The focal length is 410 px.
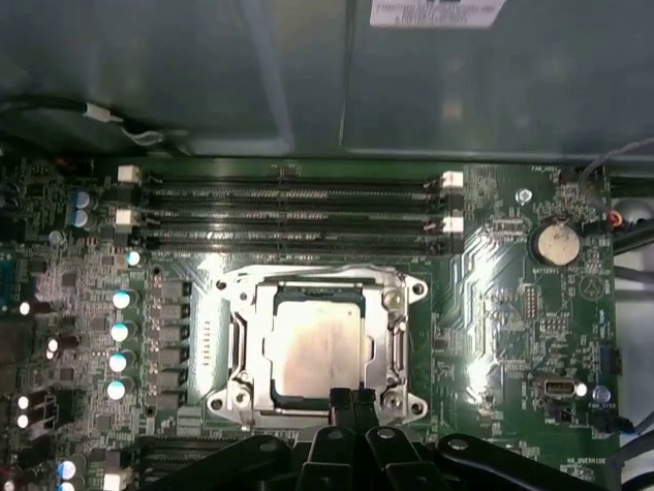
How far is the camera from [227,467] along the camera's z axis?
9.8 centimetres

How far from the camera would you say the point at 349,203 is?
199mm

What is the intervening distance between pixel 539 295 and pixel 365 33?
0.151 m

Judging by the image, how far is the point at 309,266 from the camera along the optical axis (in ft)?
0.643

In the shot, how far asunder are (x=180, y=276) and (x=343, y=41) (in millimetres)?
134

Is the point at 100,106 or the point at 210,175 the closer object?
the point at 100,106

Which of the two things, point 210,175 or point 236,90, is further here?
point 210,175

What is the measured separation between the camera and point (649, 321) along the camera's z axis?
0.687 ft

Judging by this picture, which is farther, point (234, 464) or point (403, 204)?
point (403, 204)

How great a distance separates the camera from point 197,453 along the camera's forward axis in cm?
18.7

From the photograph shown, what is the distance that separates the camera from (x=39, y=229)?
199 millimetres

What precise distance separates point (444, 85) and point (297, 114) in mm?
56

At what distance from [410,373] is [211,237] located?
0.115 m

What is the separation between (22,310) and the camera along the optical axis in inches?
7.21

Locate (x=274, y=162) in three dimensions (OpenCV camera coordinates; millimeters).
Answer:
(-26, -40, 201)

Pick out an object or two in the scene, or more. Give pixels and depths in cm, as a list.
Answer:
- cpu cover (393, 344): 18.8 cm

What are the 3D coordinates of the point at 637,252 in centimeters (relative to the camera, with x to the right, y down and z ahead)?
(16.5, 0.4, 21.5)

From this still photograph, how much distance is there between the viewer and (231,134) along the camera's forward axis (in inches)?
7.46
